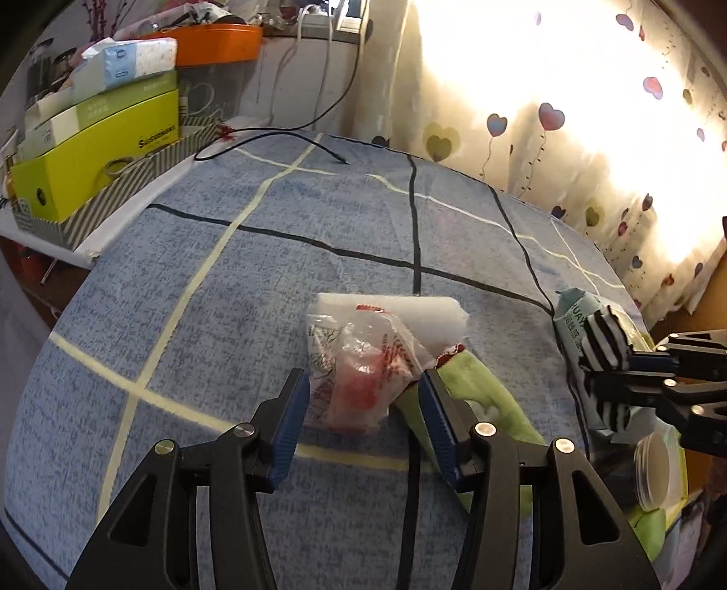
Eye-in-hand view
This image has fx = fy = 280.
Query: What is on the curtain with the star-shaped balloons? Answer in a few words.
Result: The balloons are heart-shaped, not star-shaped.
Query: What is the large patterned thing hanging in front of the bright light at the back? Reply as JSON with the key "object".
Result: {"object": "curtain"}
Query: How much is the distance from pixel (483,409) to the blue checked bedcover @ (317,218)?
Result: 8.2 in.
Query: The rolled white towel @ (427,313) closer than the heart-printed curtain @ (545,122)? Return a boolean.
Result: True
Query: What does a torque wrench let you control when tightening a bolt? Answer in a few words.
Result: How much turning force is applied
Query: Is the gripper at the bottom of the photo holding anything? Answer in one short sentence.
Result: No, its jaws are open and not holding anything.
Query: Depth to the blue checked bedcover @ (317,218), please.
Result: 9.9 in.
